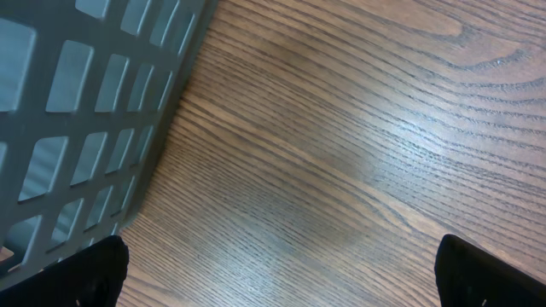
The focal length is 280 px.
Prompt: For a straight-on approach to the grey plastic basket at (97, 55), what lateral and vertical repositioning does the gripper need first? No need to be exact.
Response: 0.07 metres left and 0.06 metres up should do it.

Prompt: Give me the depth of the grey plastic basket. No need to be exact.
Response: About 0.11 metres.

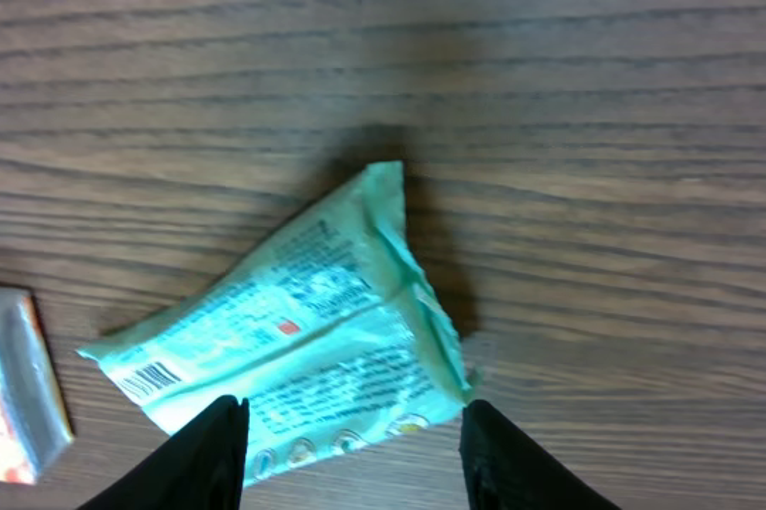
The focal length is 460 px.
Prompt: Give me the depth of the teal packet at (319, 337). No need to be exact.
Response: About 0.13 metres.

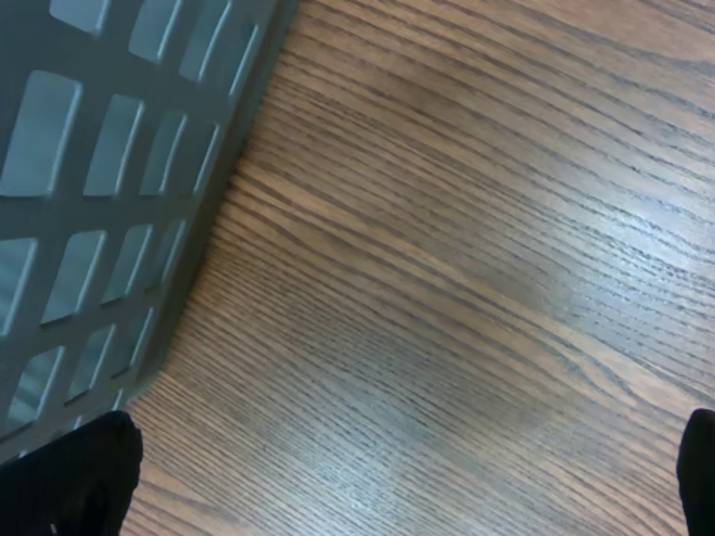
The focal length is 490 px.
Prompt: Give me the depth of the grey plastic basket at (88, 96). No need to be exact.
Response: About 0.11 metres.

